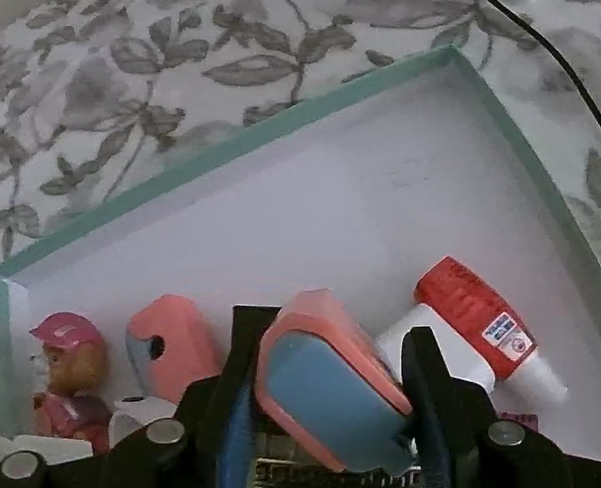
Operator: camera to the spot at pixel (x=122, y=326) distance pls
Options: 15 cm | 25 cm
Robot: 25 cm
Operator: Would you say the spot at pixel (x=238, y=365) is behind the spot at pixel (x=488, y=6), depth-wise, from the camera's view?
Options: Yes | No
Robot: No
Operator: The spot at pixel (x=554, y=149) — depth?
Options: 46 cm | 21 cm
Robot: 21 cm
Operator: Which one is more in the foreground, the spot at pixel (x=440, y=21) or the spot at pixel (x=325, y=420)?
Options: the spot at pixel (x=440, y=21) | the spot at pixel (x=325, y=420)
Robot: the spot at pixel (x=325, y=420)
